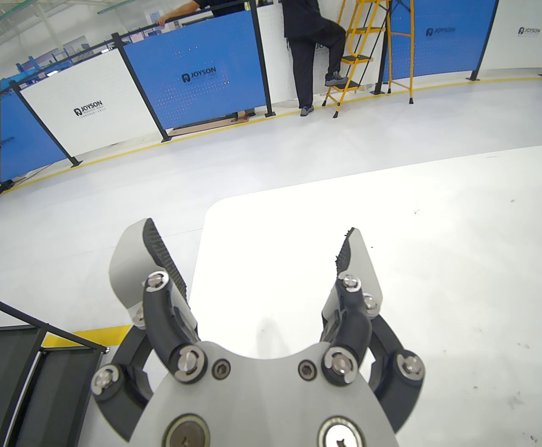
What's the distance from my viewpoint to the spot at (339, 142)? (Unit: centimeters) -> The distance between the lens and the spot at (339, 142) is 183 centimeters.
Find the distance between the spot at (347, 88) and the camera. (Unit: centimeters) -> The spot at (347, 88) is at a depth of 206 centimeters.
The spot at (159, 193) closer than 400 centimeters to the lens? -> yes
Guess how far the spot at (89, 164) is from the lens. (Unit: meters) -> The distance from the camera to the spot at (89, 164) is 2.56 meters.
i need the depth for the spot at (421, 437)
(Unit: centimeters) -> The camera is separated from the spot at (421, 437) by 16 centimeters.
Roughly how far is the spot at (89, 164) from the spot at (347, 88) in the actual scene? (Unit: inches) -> The spot at (347, 88) lies at a distance from the spot at (89, 164) of about 129 inches.
